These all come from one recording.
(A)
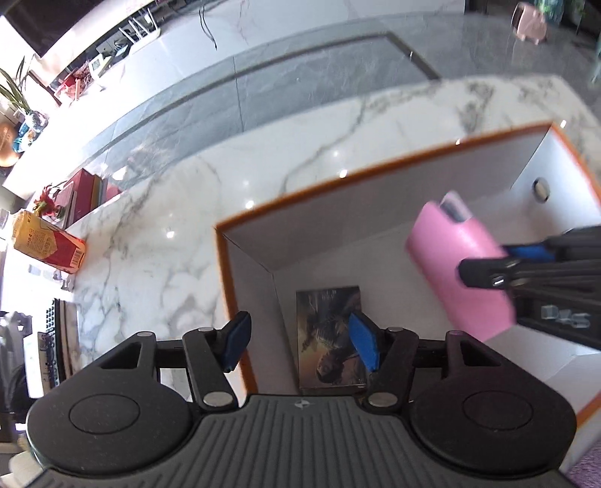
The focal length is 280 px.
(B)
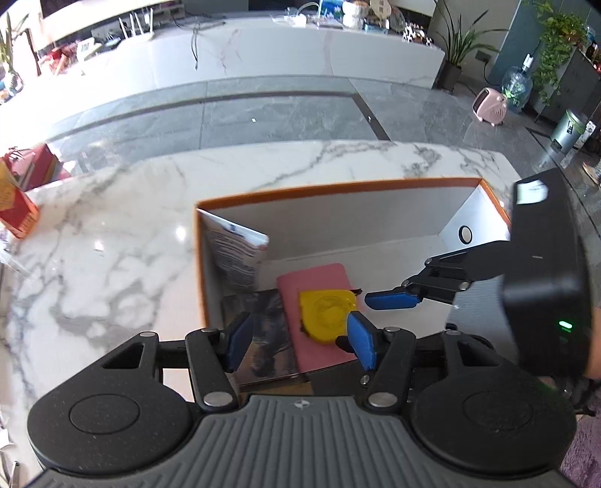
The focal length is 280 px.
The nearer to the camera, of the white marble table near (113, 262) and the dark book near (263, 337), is the dark book.
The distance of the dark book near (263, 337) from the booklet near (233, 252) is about 7.4 centimetres.
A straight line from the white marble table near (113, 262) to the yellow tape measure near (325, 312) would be 23.0 centimetres long.
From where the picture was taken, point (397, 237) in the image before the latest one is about 21.9 centimetres away.
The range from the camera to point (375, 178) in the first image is 14.5 centimetres.
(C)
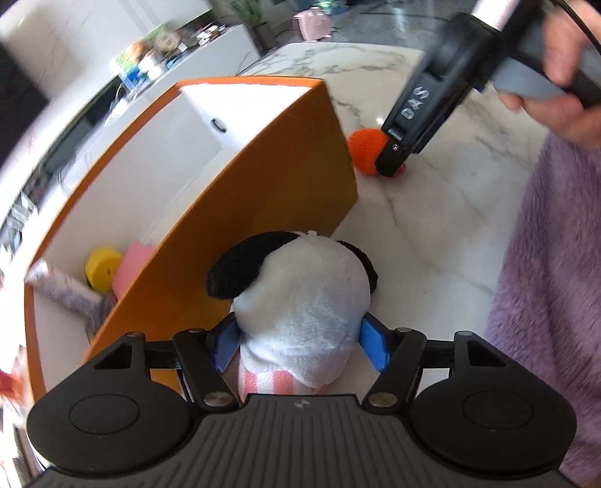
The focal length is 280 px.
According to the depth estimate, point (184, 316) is 15.4 centimetres from the camera.
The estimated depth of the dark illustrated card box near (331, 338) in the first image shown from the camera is 19.3 centimetres.
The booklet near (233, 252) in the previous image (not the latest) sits 19.3 centimetres from the camera.
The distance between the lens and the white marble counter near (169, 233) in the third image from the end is 27.6 centimetres.
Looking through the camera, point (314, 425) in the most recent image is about 5.5 centimetres away.
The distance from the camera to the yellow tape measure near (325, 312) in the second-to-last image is 22.2 centimetres.
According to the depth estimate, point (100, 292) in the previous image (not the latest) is 23.8 centimetres from the camera.
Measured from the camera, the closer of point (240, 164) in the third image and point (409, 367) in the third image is point (409, 367) in the third image.
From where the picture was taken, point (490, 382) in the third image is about 6.1 centimetres away.
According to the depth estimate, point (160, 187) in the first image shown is 29.7 centimetres from the camera.
